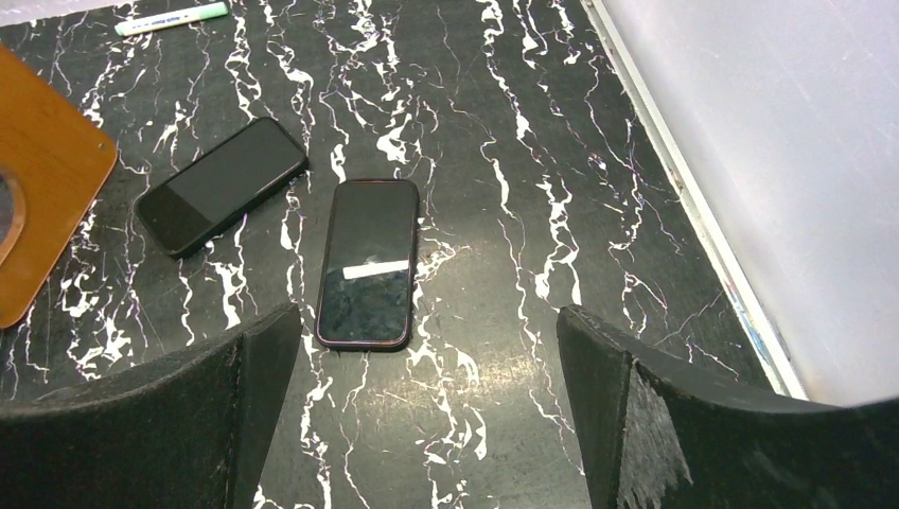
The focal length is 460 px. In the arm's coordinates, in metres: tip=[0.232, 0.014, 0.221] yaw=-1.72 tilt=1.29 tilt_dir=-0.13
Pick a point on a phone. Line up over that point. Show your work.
Phone: at (189, 209)
Spot straight below the gripper: (457, 398)
Gap right in the image ≈ -0.235 m
Gap up in the image ≈ 0.166 m
Image right, in the arm's axes = (cos(yaw), sin(yaw)) = (cos(-1.72), sin(-1.72)) = (-0.149, -0.989)
Image up, in the arm's axes = (-sin(yaw), cos(yaw)) = (0.989, -0.149)
Move = gap right · image right + gap up · image up = -0.235 · (-0.149, -0.989) + 0.166 · (0.989, -0.149) = (0.199, 0.208) m
Goal = tip + move = (0.232, 0.014) + (0.199, 0.208) = (0.431, 0.222) m
Length of the move = √(0.199² + 0.208²) = 0.288 m
Lined up before moving (within 0.02 m)? 0.288 ≥ 0.02, so no
